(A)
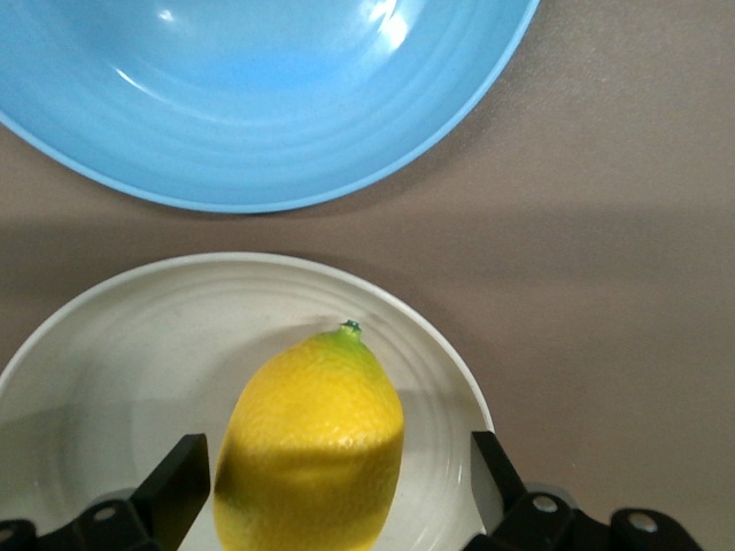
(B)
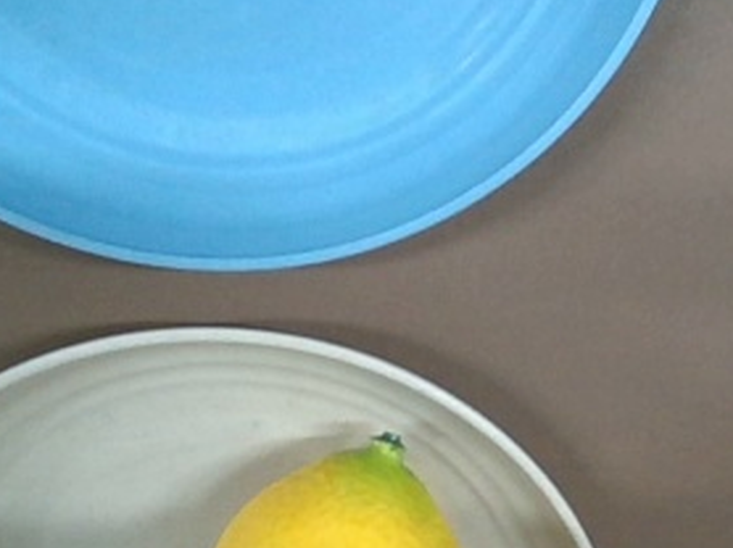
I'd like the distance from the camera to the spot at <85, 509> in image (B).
Around 25.5 centimeters.
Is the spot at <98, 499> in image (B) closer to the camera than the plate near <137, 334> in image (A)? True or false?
False.
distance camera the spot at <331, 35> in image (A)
Around 14.8 centimeters.
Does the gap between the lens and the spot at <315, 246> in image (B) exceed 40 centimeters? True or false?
False.
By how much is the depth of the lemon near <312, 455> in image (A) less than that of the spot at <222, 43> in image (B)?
10.3 centimeters.
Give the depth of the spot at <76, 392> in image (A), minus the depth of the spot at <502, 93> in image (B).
-5.3 centimeters.
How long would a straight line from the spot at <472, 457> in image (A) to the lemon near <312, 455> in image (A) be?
Around 5.4 centimeters.
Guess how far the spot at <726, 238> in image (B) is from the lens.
Around 24.3 centimeters.
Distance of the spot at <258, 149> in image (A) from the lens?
Around 15.1 centimeters.
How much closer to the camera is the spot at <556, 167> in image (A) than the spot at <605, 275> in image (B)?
7.7 centimeters.
